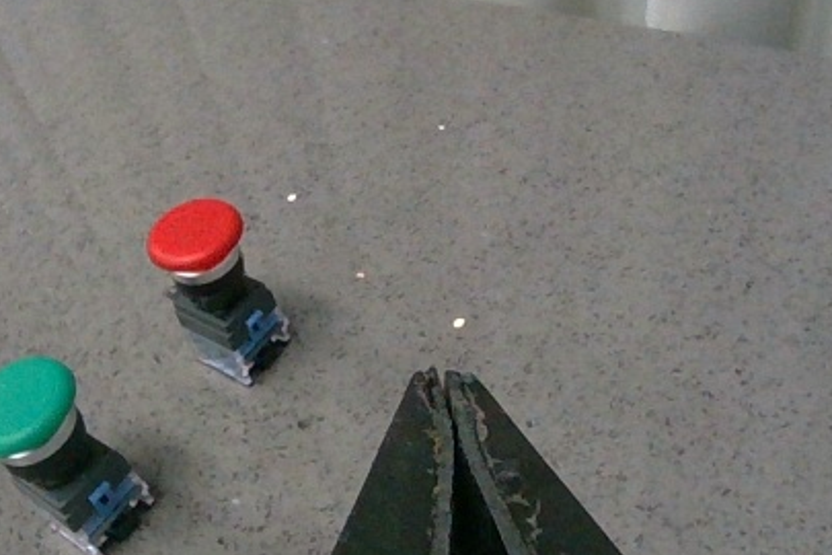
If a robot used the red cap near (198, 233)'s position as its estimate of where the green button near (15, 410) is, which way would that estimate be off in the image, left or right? right
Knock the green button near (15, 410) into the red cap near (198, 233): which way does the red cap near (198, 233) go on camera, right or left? right
